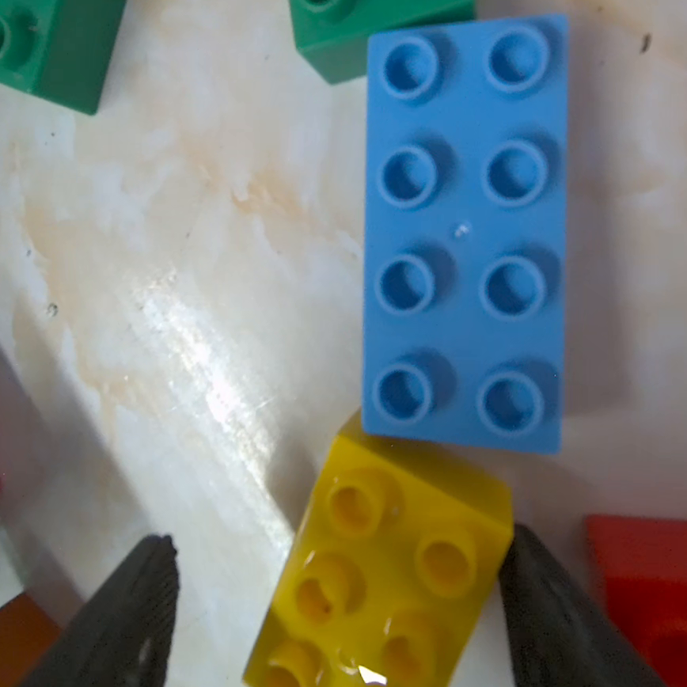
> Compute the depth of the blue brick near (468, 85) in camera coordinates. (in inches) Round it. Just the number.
3
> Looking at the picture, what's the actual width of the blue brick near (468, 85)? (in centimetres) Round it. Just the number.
3
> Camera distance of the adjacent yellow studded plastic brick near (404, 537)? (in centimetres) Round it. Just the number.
9
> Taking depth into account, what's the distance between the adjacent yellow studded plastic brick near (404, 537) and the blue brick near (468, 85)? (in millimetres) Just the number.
71
